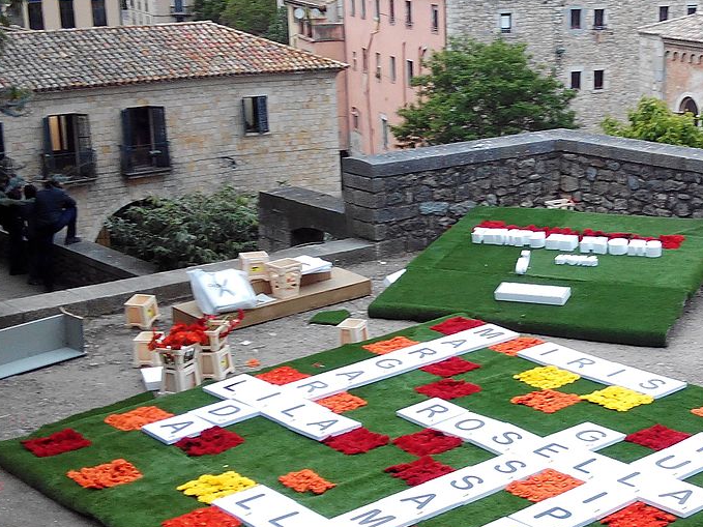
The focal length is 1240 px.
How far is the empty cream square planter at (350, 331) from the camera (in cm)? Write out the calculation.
Edges: (336, 329), (367, 329)
Actual size ≈ 25.2 cm
Size in the image = 367 - 336 = 31 px
Depth = focal length × actual size / size in the image = 1240 × 25.2 / 31 = 1008.0 cm
